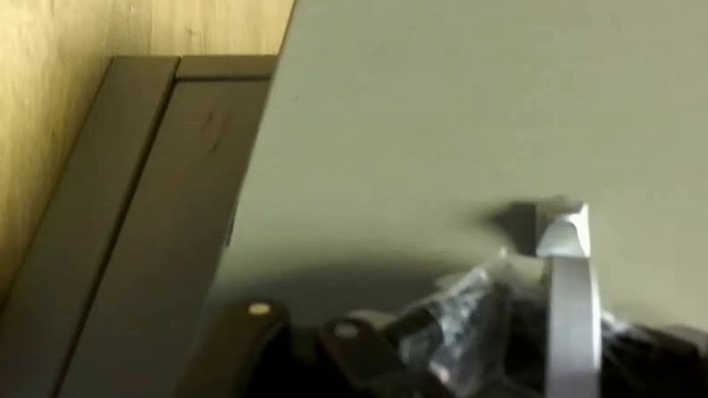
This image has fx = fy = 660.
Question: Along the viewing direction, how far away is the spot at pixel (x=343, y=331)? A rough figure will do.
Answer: Roughly 0.12 m.

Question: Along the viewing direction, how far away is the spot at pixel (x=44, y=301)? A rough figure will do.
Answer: Roughly 0.28 m.

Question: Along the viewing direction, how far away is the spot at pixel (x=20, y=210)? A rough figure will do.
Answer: Roughly 0.28 m.

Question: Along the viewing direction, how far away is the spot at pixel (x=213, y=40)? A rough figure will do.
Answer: Roughly 0.42 m.

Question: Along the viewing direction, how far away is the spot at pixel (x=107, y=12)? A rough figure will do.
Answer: Roughly 0.33 m.

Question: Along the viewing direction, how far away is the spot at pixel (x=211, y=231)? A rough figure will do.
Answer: Roughly 0.28 m.

